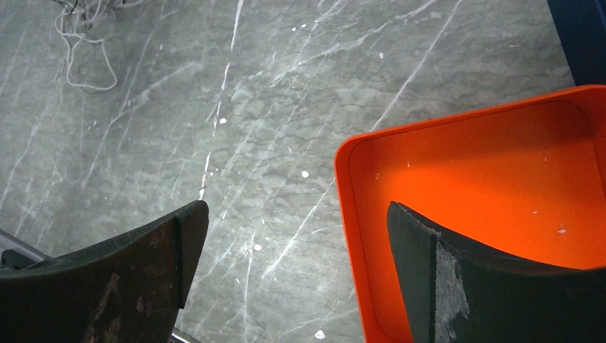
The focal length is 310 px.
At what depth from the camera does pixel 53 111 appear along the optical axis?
44.1 centimetres

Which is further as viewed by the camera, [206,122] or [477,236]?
[206,122]

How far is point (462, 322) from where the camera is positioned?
7.7cm

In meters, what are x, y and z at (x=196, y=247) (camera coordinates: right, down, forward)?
(-0.049, 0.034, 0.135)

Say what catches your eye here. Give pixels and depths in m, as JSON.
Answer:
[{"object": "orange tray", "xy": [487, 163], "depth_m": 0.251}]

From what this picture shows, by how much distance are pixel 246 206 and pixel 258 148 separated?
63 millimetres

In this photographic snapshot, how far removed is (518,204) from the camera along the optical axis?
0.797ft

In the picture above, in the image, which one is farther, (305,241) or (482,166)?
(305,241)

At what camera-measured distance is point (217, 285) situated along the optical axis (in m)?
0.347

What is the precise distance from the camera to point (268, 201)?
1.059 feet

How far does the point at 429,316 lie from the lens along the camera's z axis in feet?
0.320

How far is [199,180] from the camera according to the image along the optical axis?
35.3 cm

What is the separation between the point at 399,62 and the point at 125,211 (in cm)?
36.9

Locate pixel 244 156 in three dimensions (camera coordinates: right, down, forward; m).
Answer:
(-0.069, -0.015, 0.332)

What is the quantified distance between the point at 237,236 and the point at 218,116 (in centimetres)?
13.3

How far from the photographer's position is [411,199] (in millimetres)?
271

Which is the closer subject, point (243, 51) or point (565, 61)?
point (565, 61)

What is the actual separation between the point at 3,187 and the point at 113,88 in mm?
281
